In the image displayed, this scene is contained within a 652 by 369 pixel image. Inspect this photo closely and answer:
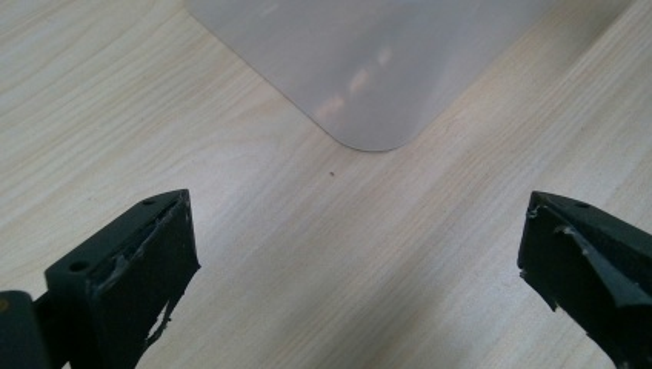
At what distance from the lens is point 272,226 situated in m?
0.153

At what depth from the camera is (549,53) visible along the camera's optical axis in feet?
0.595

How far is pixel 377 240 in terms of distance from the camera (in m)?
0.148

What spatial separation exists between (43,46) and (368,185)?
0.210m

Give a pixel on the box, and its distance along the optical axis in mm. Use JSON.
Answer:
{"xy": [369, 69], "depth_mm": 182}

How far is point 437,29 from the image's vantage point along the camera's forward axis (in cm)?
19.1

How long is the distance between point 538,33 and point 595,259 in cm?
17.0

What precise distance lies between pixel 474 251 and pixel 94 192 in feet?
0.592

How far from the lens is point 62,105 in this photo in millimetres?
182

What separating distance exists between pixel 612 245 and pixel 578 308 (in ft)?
0.053

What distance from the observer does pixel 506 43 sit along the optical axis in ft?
0.607

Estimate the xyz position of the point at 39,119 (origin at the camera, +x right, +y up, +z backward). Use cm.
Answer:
(-15.6, 3.6, -17.9)

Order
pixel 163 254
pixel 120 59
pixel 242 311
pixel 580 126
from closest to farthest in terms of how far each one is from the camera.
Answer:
pixel 163 254 < pixel 242 311 < pixel 580 126 < pixel 120 59

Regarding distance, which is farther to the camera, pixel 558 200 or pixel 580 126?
pixel 580 126

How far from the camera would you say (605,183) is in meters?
0.153

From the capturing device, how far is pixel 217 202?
0.158 metres

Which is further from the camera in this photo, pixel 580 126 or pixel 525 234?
pixel 580 126

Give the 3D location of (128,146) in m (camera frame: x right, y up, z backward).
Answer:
(-0.102, 0.020, -0.171)
